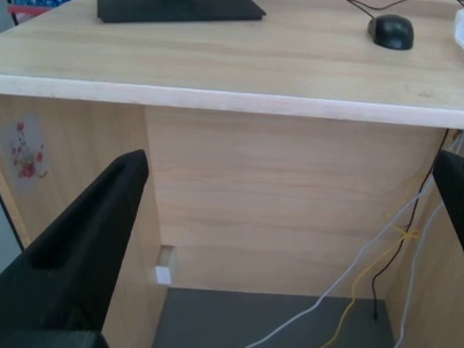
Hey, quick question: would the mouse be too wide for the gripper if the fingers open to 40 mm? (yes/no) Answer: yes
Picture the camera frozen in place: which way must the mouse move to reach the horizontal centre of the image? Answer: left
